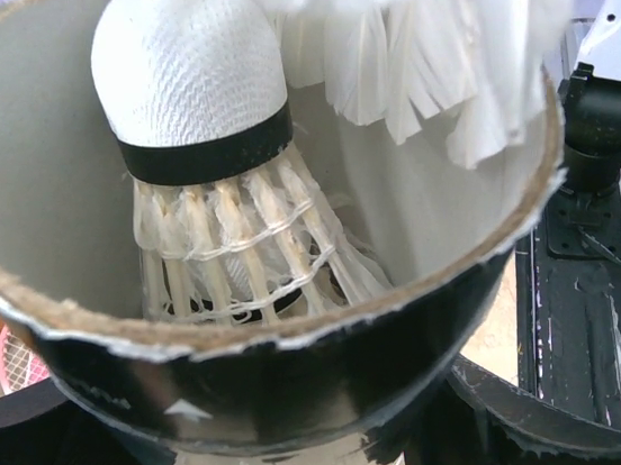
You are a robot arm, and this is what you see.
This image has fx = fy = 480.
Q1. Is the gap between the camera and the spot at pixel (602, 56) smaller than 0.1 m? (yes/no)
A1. No.

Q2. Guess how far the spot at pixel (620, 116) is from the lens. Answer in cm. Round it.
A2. ~38 cm.

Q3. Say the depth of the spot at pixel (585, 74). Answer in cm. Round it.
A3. ~37 cm.

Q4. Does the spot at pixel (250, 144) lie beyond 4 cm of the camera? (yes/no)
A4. Yes.

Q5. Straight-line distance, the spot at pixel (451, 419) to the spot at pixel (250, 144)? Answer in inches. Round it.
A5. ~3 in.

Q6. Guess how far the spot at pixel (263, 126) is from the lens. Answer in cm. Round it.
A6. ~9 cm.

